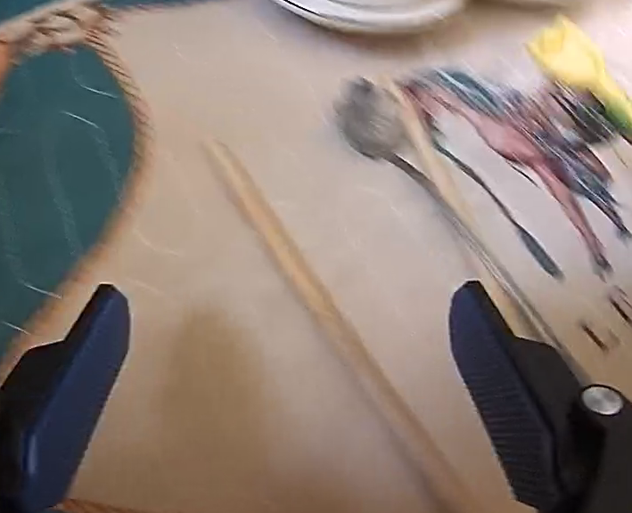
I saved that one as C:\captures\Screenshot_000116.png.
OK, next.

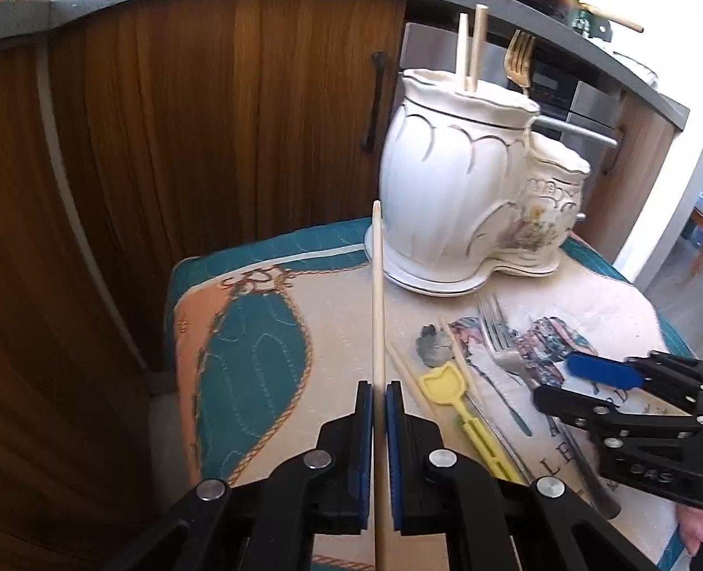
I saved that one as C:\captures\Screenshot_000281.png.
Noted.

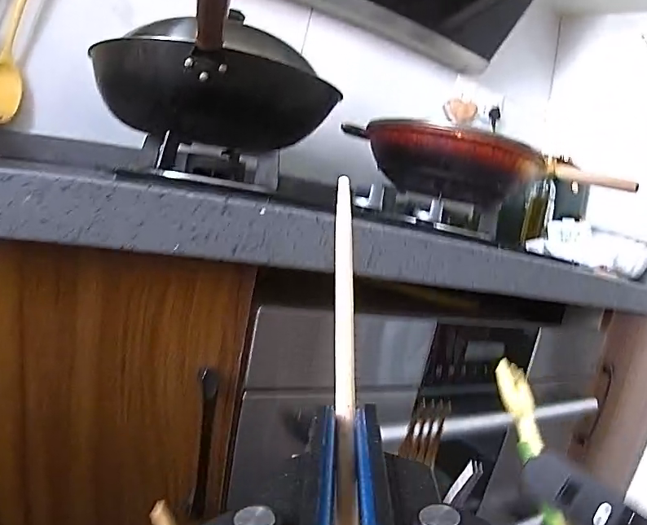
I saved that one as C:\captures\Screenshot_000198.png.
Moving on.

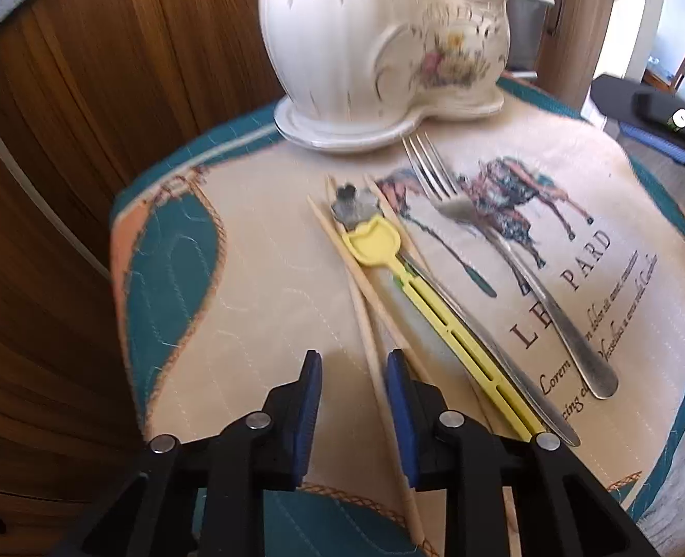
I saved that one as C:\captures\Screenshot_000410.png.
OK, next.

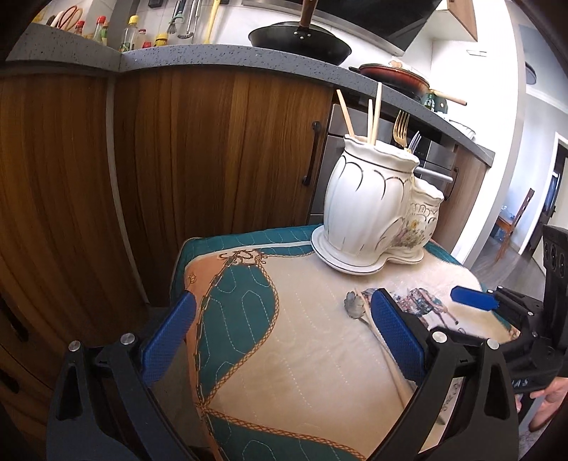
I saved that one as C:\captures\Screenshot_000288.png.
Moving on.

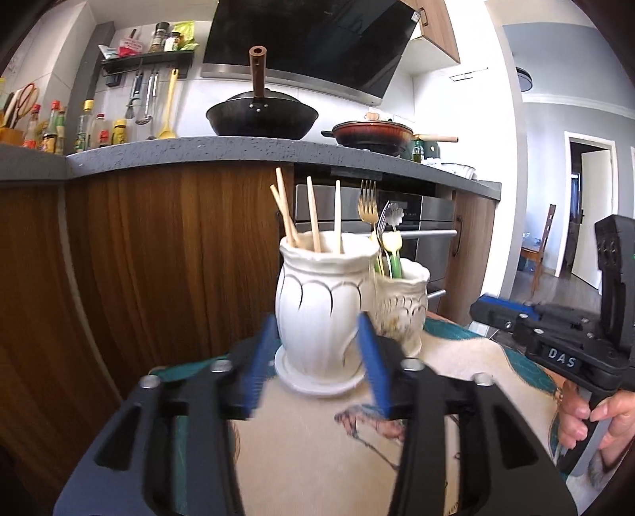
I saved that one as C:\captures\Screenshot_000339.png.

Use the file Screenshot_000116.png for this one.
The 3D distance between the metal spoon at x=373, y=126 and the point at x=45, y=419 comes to 14.7 centimeters.
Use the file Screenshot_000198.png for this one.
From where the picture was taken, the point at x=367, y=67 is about 104.8 centimeters away.
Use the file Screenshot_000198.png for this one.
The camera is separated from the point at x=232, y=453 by 42.3 centimeters.
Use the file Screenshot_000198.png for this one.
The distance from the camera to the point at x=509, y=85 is 125.8 centimeters.
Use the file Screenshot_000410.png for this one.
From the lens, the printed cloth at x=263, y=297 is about 14.8 centimeters away.
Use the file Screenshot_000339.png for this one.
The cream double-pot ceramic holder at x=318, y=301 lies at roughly 18.0 centimeters from the camera.
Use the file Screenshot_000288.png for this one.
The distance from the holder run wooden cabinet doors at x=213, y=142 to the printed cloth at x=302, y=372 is 41.4 centimeters.
